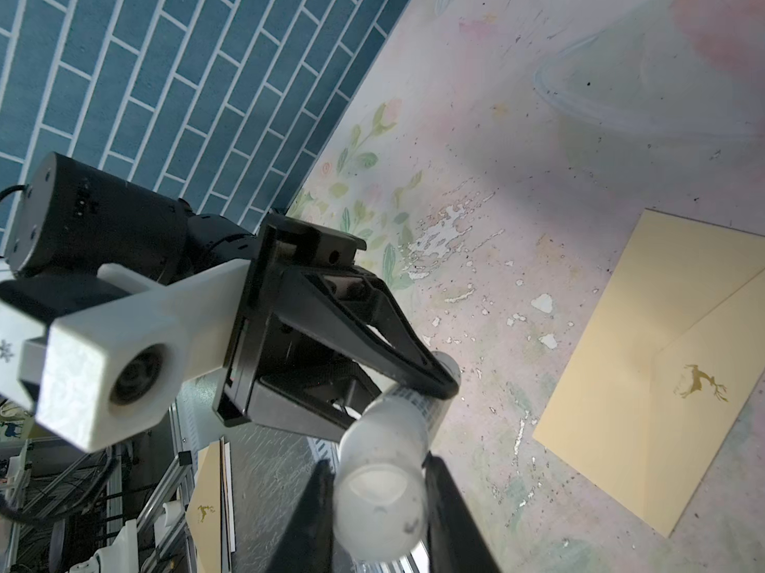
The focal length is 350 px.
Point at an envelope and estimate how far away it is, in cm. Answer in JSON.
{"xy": [707, 288], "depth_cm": 27.7}
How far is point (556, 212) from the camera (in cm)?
36.6
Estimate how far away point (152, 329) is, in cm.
10.2
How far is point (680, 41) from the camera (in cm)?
32.2
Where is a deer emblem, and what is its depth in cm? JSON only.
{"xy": [690, 383], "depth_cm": 27.3}
